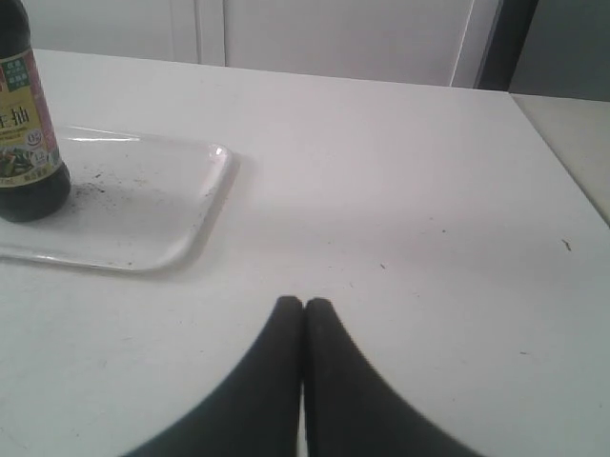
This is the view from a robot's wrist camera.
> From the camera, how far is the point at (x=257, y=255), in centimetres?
37.3 centimetres
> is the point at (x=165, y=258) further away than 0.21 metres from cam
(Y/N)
Y
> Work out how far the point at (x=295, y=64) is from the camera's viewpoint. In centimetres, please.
116.5 centimetres
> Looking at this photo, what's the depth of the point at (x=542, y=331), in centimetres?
33.1 centimetres
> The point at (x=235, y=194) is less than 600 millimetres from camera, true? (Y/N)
Y
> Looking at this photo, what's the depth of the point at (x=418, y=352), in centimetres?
30.9 centimetres
